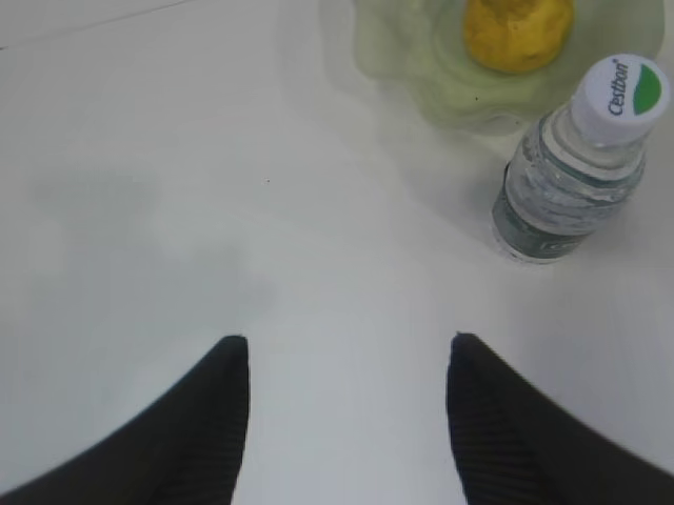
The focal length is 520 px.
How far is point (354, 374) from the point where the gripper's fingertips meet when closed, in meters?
0.245

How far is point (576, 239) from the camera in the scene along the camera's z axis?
0.290m

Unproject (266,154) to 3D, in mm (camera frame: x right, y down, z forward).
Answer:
(-57, -65, 418)

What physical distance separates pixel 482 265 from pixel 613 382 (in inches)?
4.19

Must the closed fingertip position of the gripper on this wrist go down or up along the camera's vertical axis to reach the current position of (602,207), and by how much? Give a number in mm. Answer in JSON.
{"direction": "up", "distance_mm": 45}

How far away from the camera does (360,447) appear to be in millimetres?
343

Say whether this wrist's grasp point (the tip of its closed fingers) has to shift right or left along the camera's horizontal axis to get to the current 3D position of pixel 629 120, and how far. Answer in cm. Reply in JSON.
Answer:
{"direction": "right", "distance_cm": 10.6}

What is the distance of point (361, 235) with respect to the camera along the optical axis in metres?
0.384

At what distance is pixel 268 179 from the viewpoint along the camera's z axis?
1.349 feet

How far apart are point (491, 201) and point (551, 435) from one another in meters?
0.310

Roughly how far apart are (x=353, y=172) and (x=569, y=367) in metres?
0.202

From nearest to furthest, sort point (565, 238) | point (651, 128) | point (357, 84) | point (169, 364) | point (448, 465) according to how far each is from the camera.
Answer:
1. point (651, 128)
2. point (565, 238)
3. point (448, 465)
4. point (169, 364)
5. point (357, 84)

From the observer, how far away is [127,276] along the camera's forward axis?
410 mm

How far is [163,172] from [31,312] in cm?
15.3

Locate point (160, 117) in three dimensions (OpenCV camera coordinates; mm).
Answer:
(-152, -101, 446)

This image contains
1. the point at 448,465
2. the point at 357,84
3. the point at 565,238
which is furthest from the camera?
the point at 357,84

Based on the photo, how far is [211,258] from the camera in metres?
0.401

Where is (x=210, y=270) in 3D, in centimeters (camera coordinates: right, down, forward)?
(-9.8, 2.8, 39.8)

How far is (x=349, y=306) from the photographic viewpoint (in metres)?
0.371

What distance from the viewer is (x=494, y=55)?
14.48 inches

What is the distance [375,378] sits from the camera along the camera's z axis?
0.354 meters

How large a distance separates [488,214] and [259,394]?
20.6cm

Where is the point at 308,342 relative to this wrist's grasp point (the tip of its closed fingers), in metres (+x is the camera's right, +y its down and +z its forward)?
(-0.024, 0.045, 0.249)

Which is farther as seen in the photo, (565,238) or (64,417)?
(64,417)

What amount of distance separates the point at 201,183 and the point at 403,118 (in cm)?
17.0

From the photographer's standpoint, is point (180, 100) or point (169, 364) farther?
point (180, 100)

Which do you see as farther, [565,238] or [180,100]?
[180,100]
